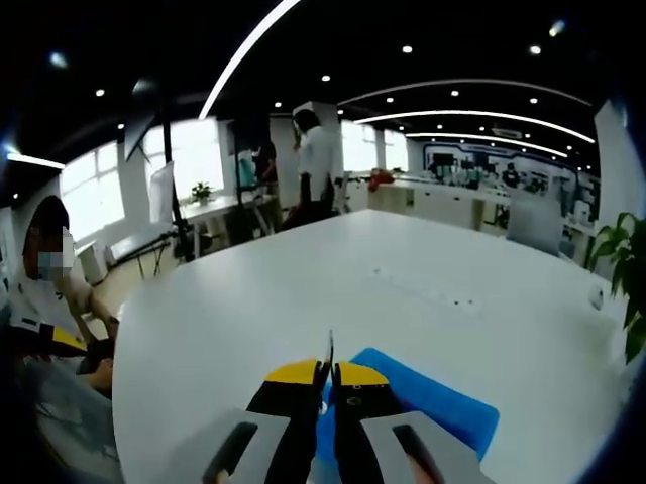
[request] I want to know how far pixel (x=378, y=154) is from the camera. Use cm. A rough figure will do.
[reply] Approximately 488 cm
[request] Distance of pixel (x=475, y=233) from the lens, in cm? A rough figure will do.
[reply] Approximately 69 cm
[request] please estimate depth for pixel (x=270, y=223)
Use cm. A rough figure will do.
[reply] Approximately 236 cm
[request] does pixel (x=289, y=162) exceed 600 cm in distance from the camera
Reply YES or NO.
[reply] NO
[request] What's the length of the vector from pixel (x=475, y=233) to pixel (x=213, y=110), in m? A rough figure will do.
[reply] Approximately 4.78 m
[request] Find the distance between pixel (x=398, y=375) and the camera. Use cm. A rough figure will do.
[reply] Approximately 19 cm
